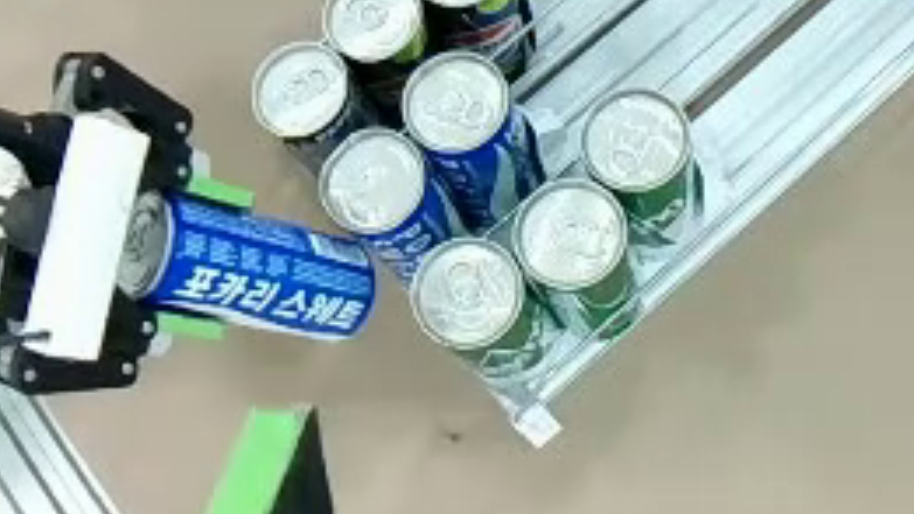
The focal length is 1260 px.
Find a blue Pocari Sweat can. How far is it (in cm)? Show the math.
Position in the image: (215, 260)
Edge pixels: (237, 323), (260, 217)
Span in pixels = sqrt((260 - 237)^2 + (323 - 217)^2) = 108 px
True span ≈ 4.8 cm
Distance from the camera = focal length * true span / span in pixels = 1260 * 4.8 / 108 = 56.0 cm
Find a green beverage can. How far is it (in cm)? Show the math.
Position in the image: (481, 309)
Edge pixels: (452, 350), (516, 267)
Span in pixels = sqrt((516 - 452)^2 + (350 - 267)^2) = 105 px
True span ≈ 4.7 cm
Distance from the camera = focal length * true span / span in pixels = 1260 * 4.7 / 105 = 56.4 cm
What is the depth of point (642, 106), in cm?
58.7
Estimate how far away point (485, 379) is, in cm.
68.2
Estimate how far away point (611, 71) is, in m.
0.74
